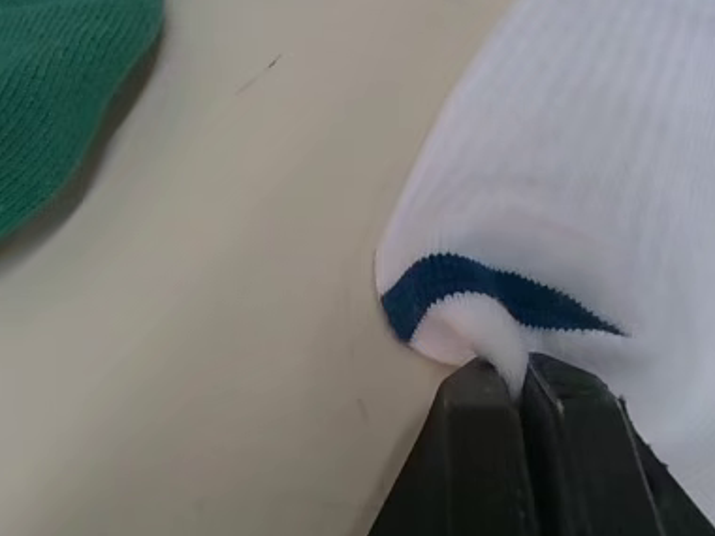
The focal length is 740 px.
point (166,251) depth from viewpoint: 112 millimetres
point (490,143) camera depth: 113 millimetres
3D dist point (196,217) to point (682,298): 72 millimetres
distance camera to point (172,85): 129 millimetres
camera-to-point (437,335) distance: 99 millimetres
point (36,108) distance to camera: 113 millimetres
point (196,217) distance from lens: 115 millimetres
